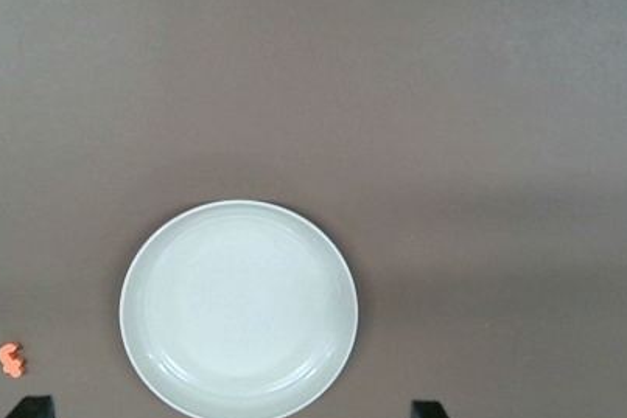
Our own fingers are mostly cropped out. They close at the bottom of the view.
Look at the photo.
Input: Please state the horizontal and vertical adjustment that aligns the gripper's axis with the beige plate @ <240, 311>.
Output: Left by 18 mm and down by 82 mm.
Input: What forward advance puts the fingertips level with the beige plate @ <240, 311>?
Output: 352 mm.
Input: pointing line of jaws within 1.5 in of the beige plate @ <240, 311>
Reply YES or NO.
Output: NO.
